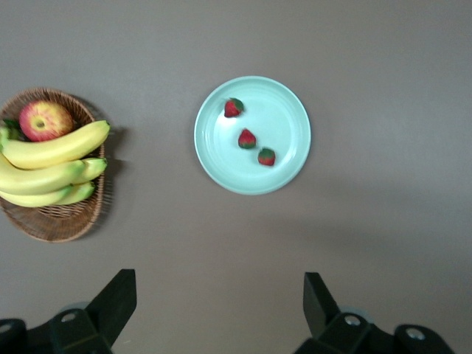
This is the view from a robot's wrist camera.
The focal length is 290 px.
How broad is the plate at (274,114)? approximately 199 mm
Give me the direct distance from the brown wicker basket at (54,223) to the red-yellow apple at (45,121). approximately 199 mm
